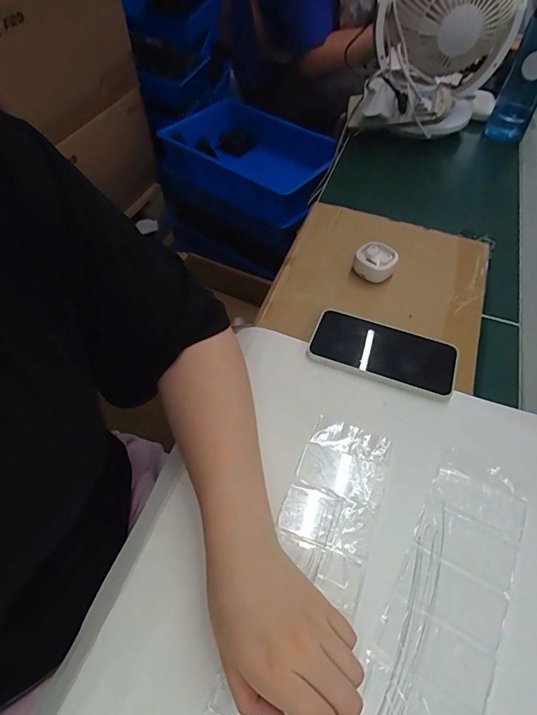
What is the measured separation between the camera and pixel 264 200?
100.4 centimetres

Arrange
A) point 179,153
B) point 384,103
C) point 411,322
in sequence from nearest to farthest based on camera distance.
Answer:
1. point 411,322
2. point 384,103
3. point 179,153

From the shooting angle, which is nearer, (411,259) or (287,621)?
(287,621)

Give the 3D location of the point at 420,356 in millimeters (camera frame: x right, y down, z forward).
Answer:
(170, -1, 474)

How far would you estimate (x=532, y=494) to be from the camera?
394 millimetres

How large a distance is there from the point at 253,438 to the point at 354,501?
108 mm

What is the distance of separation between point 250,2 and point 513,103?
109.6 centimetres

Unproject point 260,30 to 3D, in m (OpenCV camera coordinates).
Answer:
(-0.027, -1.131, 1.472)

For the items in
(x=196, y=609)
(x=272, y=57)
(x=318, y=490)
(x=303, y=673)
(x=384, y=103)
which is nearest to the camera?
(x=303, y=673)

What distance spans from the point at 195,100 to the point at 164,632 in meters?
2.17

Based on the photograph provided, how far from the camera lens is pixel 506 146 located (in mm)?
815

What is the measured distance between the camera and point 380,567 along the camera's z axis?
35.2cm

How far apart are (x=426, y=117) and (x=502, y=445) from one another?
59.1cm

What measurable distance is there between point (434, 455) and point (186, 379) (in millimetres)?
246

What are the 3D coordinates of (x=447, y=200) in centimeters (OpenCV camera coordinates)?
(32.6, -28.6, 77.7)

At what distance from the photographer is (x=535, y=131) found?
888mm

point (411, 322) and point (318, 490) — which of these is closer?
point (318, 490)

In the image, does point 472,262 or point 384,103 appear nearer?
point 472,262

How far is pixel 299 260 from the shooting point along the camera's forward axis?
1.899ft

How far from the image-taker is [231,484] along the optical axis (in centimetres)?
33.3

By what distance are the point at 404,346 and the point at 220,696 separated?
0.36 metres

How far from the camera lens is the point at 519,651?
0.33m

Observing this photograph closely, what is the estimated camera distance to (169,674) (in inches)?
12.23
